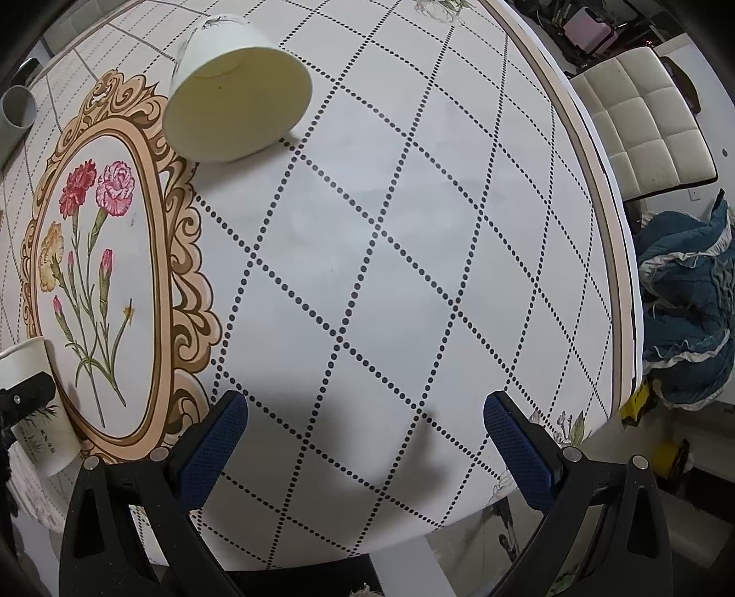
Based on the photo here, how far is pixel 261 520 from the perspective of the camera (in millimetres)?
142

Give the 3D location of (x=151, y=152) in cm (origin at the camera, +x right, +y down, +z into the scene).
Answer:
(-13.6, -10.2, 12.0)

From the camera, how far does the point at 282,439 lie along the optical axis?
0.143m

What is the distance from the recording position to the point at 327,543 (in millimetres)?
150

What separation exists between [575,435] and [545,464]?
0.193m

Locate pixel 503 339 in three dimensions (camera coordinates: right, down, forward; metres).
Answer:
(0.087, 0.017, 0.163)

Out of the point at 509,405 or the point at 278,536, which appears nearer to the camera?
the point at 509,405

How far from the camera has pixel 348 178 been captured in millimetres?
143

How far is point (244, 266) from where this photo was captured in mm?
136

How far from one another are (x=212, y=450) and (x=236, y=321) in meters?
0.074

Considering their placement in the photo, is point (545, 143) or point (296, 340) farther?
point (545, 143)

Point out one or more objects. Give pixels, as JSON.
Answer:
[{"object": "white chair", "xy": [643, 123]}, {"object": "grey tube", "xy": [16, 115]}]

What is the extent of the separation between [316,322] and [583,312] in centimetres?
20.1

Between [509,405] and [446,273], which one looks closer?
[509,405]

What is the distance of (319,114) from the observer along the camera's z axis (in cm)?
13.7

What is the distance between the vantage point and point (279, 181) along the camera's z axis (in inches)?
5.37

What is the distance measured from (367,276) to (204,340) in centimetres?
9.4

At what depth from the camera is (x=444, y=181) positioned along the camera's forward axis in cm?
15.2
